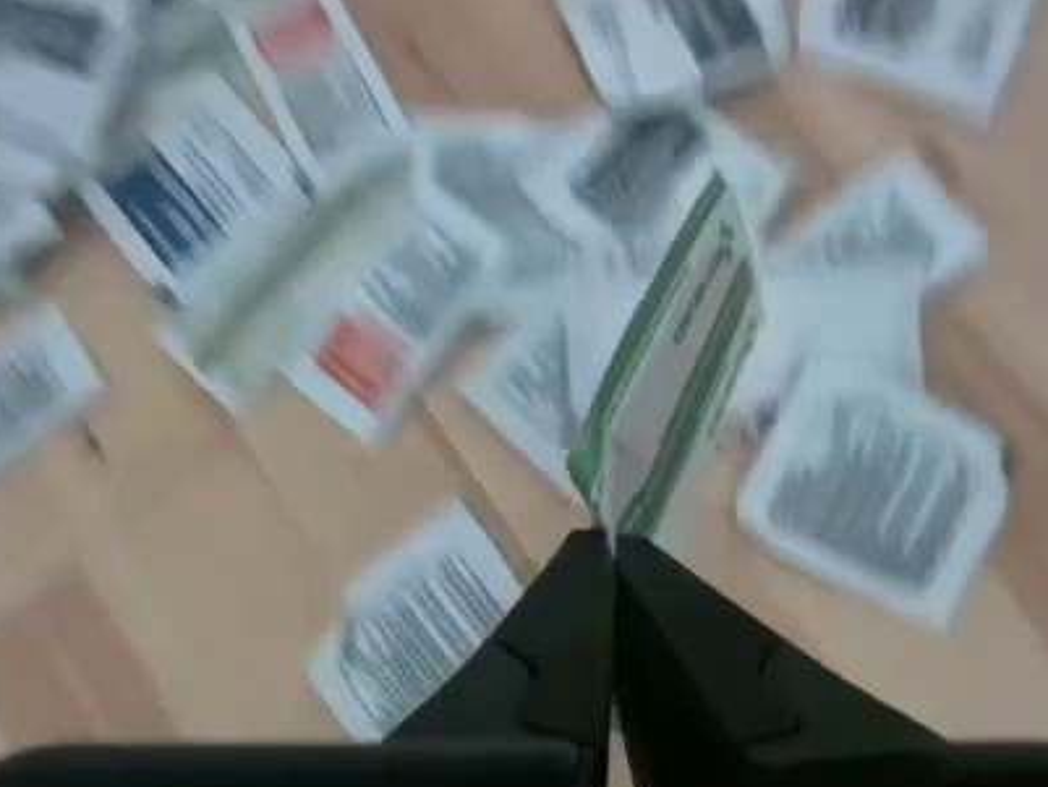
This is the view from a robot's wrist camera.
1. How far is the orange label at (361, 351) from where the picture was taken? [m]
That's 0.217 metres.
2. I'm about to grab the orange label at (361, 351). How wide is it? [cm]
That'd be about 2.2 centimetres.
